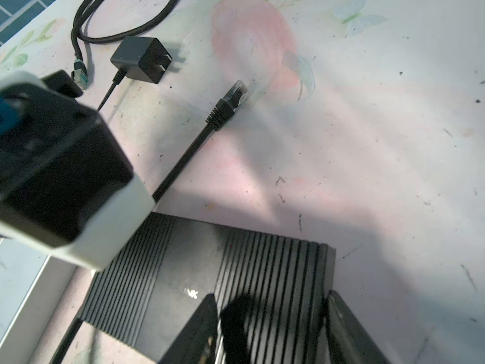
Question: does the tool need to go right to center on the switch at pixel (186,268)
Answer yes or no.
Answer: No.

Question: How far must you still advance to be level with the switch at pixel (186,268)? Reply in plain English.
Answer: Along where the gripper points, the separation between its tips and the switch at pixel (186,268) is 0.8 in.

